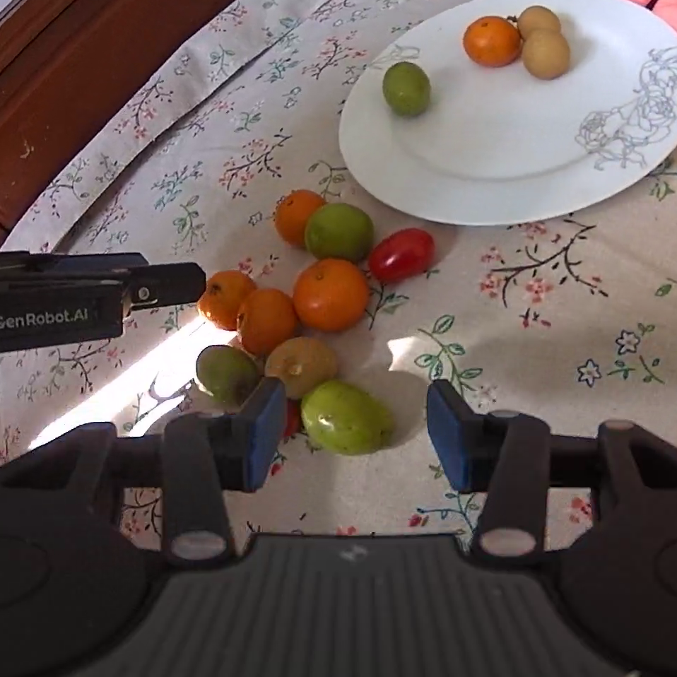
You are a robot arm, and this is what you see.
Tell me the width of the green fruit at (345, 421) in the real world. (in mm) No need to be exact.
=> 37
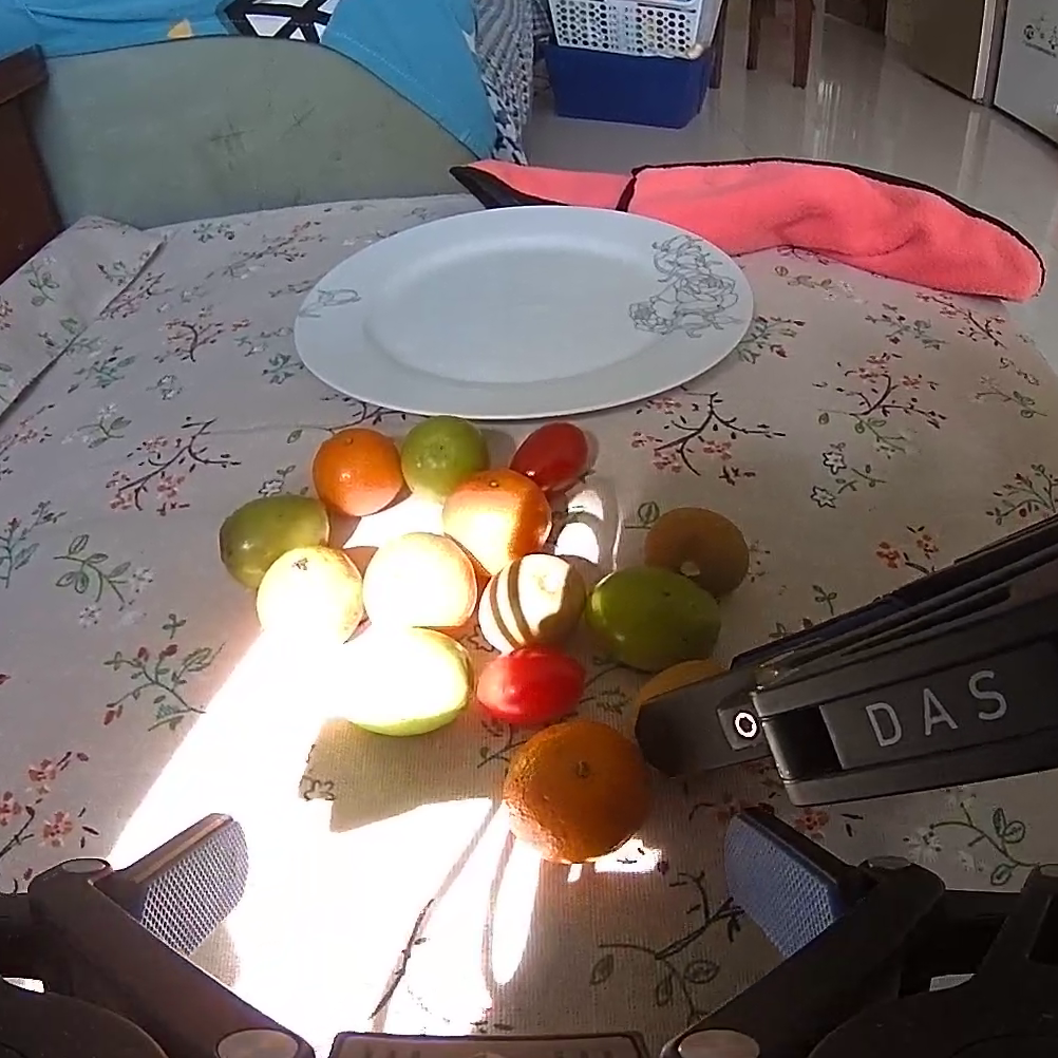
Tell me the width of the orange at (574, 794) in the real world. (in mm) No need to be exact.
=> 33
